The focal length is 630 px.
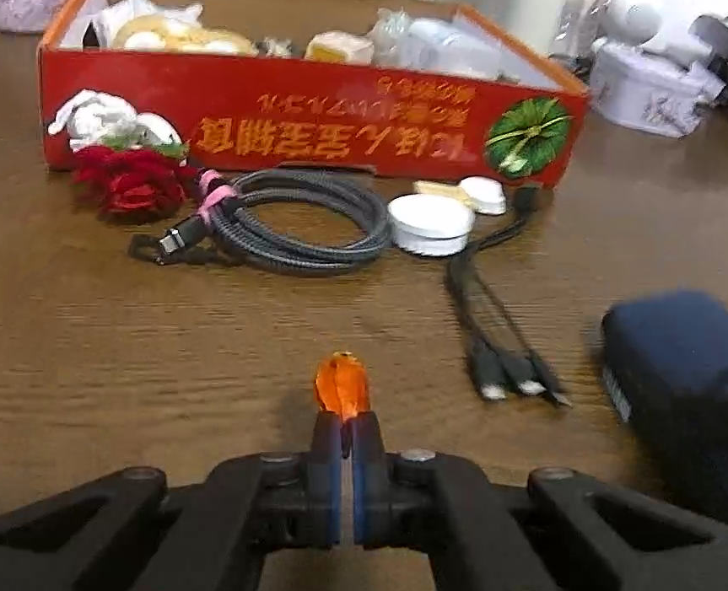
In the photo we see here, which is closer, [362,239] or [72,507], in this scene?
[72,507]

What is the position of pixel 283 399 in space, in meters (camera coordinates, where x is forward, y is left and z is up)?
(0.218, 0.028, -0.036)

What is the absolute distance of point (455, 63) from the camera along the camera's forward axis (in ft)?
1.39

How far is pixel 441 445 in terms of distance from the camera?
21.4 cm

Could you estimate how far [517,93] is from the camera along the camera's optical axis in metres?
0.34

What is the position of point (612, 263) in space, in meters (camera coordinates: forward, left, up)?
(0.338, -0.140, 0.017)

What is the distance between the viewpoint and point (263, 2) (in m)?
0.47

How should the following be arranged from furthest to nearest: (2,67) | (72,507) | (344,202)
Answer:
(2,67) > (344,202) > (72,507)

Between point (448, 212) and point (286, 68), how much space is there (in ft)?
0.36

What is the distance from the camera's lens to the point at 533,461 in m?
0.21

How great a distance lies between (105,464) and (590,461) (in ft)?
0.56

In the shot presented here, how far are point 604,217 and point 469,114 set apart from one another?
0.376ft

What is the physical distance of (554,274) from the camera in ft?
1.04

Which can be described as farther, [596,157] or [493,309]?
[596,157]

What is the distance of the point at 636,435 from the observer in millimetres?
232

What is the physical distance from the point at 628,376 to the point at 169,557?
0.688 ft

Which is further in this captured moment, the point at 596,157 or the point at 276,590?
the point at 596,157

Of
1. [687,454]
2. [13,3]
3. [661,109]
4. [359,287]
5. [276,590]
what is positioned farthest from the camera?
[661,109]

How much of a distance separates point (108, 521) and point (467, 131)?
0.32 meters

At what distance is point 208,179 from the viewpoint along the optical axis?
287 mm

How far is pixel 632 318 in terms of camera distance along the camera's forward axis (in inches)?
9.74

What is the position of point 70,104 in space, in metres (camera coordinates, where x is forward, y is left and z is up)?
(0.257, 0.134, 0.087)

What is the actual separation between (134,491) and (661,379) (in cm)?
19.4
